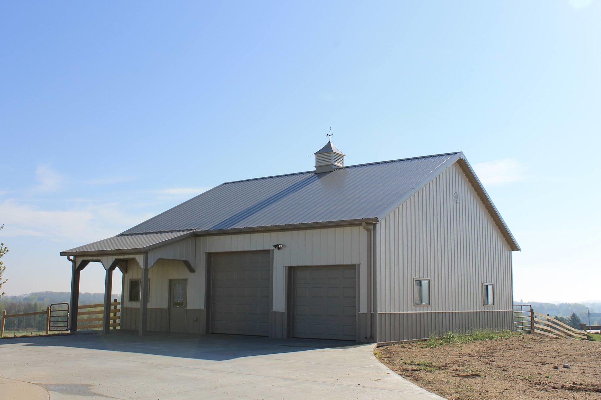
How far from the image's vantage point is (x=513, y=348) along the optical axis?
1702cm

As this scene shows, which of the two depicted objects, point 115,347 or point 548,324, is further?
point 548,324

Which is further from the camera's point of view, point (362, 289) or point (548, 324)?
point (548, 324)

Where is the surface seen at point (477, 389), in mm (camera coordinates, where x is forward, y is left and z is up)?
(9148, -2760, -2949)

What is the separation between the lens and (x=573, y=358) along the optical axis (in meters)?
14.5

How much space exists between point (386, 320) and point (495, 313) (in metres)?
8.86

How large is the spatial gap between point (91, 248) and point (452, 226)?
1266 cm

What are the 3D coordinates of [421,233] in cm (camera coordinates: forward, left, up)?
(1877, -385, -108)

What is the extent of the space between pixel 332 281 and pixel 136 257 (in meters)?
6.21

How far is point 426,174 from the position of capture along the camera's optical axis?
19.7 m

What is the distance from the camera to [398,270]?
17.4 metres

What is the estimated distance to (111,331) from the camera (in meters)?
21.0

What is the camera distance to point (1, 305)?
202ft

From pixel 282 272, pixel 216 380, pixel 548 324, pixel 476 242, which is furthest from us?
pixel 548 324

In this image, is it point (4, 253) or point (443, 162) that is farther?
point (4, 253)

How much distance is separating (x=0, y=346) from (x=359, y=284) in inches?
381

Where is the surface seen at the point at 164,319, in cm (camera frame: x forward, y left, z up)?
(2119, 488, -433)

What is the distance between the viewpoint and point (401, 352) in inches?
579

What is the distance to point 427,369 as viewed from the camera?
1118 centimetres

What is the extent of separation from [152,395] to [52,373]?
10.3 ft

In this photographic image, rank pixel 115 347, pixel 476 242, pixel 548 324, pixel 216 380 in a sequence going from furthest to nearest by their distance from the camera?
1. pixel 548 324
2. pixel 476 242
3. pixel 115 347
4. pixel 216 380

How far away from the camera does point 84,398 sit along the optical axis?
8.09m

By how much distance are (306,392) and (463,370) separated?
4.03 metres
